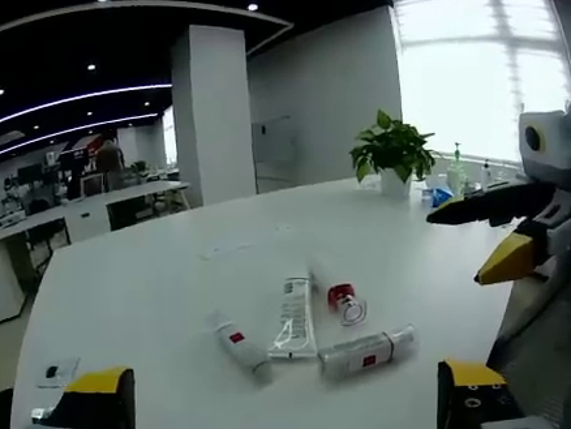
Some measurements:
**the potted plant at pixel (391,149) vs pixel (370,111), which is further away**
I think pixel (370,111).

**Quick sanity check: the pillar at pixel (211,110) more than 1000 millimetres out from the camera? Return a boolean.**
true

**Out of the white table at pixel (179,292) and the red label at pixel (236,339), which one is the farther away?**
Probably the white table.

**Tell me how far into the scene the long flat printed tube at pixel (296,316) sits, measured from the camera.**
Estimated at 341 millimetres.

